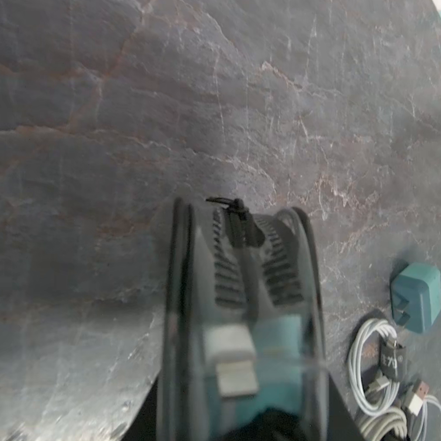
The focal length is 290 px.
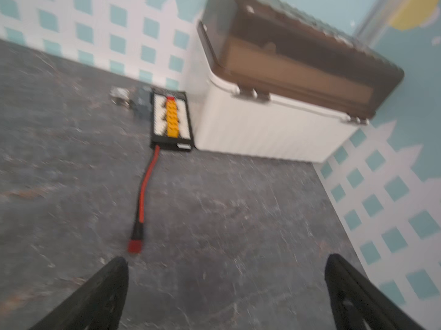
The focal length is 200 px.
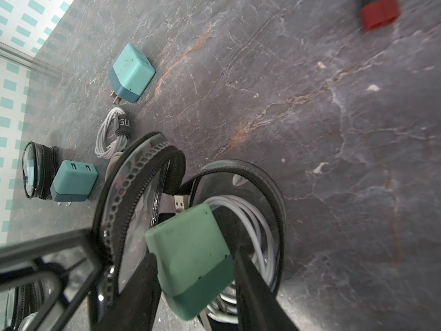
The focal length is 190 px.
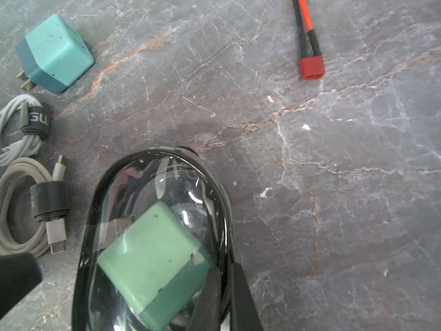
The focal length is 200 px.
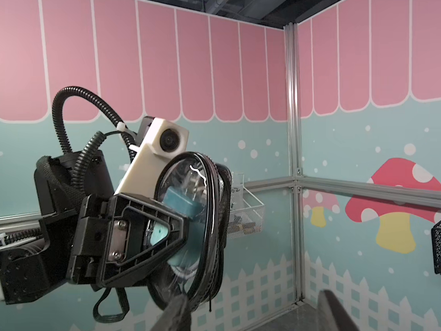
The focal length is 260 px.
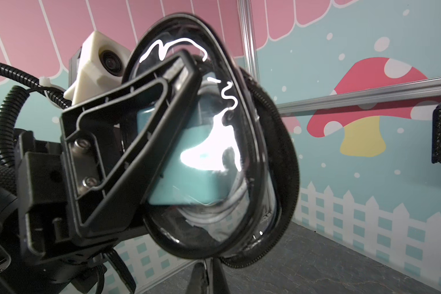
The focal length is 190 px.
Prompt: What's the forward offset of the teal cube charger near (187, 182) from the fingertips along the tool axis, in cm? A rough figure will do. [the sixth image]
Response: About 1 cm, forward only.

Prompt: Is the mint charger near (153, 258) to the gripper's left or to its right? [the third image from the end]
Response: Hmm, left.

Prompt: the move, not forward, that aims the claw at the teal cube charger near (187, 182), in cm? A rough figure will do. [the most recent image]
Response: I'd say 1 cm left and 4 cm up.

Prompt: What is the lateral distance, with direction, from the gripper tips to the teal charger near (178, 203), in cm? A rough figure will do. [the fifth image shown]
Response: That's 5 cm left.

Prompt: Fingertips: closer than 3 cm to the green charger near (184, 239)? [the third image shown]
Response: yep

